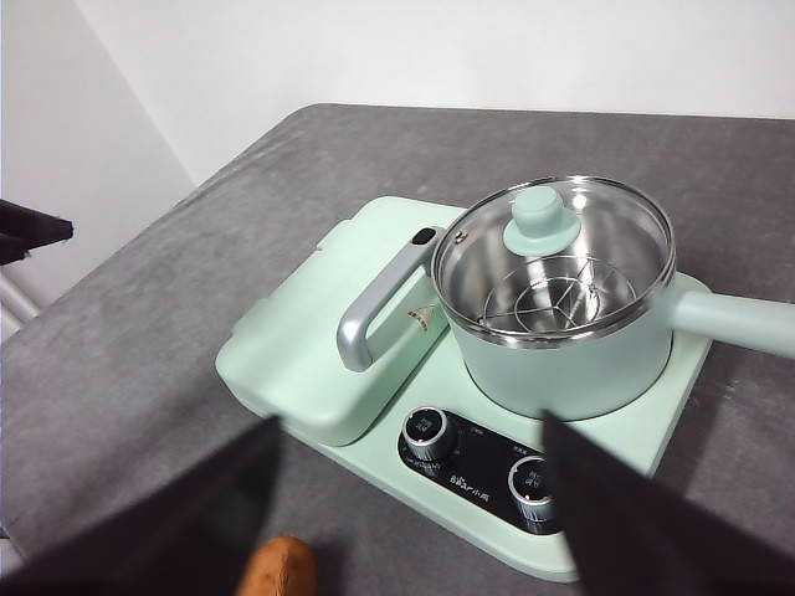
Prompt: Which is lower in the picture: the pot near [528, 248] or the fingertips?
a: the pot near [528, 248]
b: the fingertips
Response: b

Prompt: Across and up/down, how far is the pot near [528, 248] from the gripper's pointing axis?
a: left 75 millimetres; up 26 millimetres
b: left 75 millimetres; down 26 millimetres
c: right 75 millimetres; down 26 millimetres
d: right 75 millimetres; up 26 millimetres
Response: c

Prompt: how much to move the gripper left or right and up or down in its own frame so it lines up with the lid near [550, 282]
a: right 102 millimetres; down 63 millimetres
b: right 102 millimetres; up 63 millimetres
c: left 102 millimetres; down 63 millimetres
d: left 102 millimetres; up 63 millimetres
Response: a

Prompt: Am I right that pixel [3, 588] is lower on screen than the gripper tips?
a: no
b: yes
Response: b

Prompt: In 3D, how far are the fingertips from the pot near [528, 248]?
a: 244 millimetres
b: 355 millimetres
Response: a

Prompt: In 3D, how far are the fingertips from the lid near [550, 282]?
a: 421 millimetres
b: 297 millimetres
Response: b

